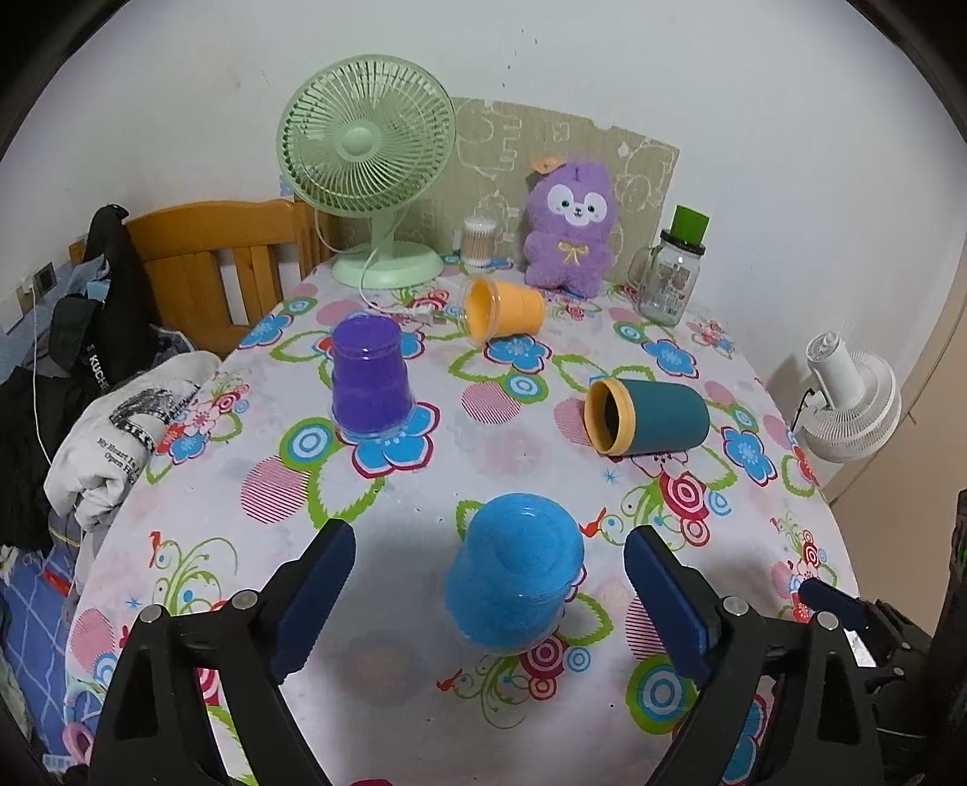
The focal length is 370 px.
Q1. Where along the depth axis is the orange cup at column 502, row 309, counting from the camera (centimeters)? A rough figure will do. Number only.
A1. 37

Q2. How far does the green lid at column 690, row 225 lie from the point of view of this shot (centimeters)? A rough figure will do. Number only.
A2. 42

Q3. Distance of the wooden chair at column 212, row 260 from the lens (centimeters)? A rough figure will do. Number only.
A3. 58

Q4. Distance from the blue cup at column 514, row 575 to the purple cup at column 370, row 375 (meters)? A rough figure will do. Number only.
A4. 0.18

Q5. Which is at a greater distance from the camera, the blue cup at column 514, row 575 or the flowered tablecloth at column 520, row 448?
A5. flowered tablecloth

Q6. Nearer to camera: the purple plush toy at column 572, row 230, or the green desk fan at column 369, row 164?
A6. green desk fan

